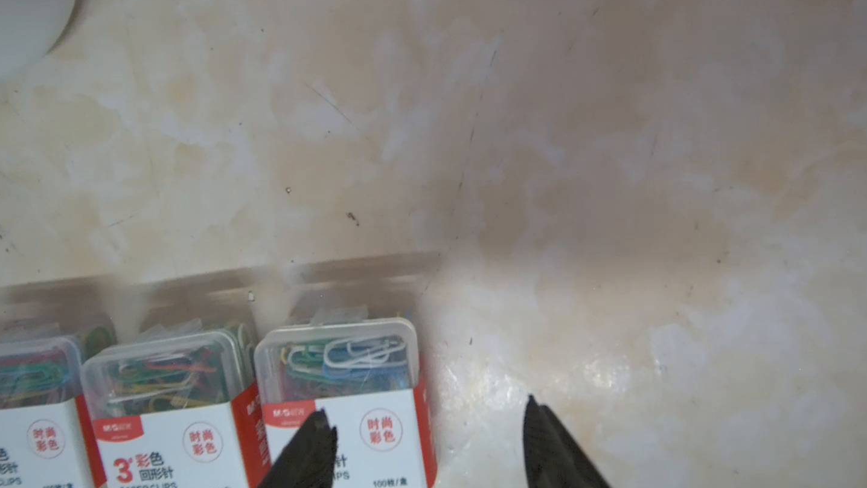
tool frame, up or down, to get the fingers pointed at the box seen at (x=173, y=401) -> down
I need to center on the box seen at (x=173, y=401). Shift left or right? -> left
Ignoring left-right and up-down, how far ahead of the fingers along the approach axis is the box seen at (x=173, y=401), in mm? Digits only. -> 27
